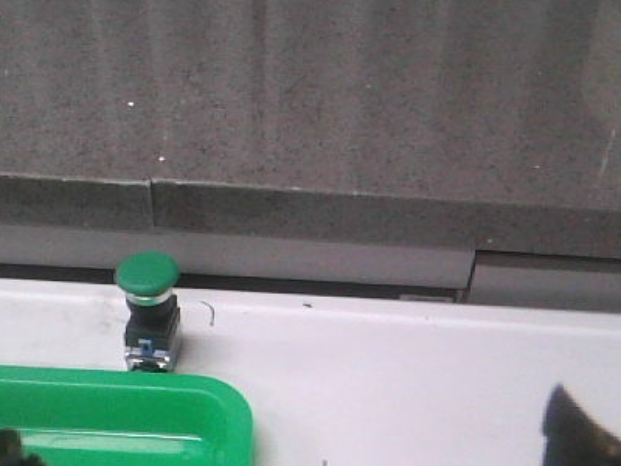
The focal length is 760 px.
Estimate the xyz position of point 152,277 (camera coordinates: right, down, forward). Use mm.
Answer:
(-95, 27, 454)

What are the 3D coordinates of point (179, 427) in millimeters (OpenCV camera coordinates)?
(-78, 116, 447)

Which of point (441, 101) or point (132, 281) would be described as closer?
point (132, 281)

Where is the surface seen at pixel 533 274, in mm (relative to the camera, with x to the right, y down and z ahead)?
(159, 30, 555)

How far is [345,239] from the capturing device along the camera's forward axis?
529 millimetres

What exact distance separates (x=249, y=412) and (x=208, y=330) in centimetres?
10.9

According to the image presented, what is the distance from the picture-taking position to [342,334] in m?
0.534

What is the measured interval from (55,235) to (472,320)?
0.305 meters

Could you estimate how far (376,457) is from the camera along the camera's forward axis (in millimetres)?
449

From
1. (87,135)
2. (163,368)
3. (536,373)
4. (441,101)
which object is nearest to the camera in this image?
(163,368)

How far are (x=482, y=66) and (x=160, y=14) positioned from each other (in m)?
0.306

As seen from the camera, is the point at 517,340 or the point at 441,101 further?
the point at 441,101

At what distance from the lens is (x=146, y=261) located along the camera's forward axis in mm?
466

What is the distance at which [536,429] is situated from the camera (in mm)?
475

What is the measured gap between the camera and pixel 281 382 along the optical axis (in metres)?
0.493

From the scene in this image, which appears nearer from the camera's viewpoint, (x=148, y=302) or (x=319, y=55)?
(x=148, y=302)

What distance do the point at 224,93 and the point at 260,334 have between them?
0.204 m

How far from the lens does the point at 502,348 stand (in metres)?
0.532

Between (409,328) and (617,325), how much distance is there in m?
0.150

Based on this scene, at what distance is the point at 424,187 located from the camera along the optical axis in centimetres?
51.9

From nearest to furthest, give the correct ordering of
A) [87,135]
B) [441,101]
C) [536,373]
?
[536,373]
[87,135]
[441,101]

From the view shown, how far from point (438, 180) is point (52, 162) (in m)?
0.263

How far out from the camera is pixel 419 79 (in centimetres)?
65.6
